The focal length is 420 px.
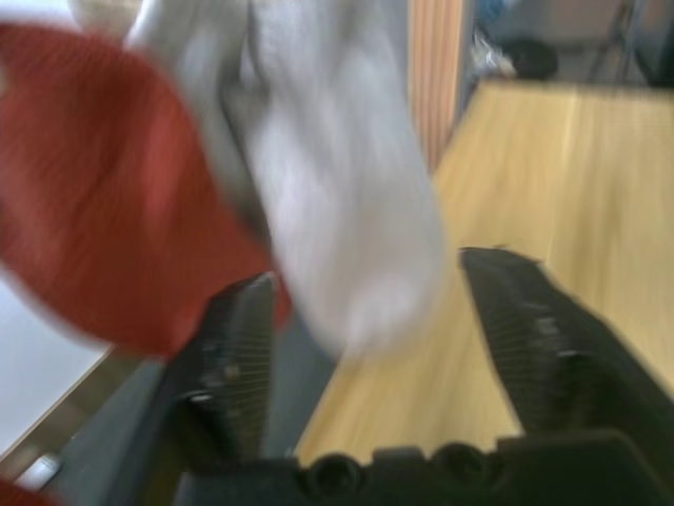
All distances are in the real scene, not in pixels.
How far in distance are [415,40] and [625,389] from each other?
369mm

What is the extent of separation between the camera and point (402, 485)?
52 millimetres

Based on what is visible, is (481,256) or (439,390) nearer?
(481,256)

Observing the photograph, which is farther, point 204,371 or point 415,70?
point 415,70

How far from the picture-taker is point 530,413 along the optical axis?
3.01 inches

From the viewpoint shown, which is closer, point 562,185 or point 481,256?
point 481,256

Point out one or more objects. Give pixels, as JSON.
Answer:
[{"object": "grey sock", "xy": [347, 212]}]

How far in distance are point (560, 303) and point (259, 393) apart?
6.0cm

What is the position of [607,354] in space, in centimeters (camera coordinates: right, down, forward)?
(4.2, 1.6, 6.6)

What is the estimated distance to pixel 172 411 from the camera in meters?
0.067

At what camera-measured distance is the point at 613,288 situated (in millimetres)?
245

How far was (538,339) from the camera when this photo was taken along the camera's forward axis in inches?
2.83

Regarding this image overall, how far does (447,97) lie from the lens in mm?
389

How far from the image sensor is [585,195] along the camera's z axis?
293mm

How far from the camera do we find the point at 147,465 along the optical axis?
61 millimetres

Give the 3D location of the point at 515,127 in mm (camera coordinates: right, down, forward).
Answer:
(151, -108, 361)

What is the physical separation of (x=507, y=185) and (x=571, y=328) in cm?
26.1
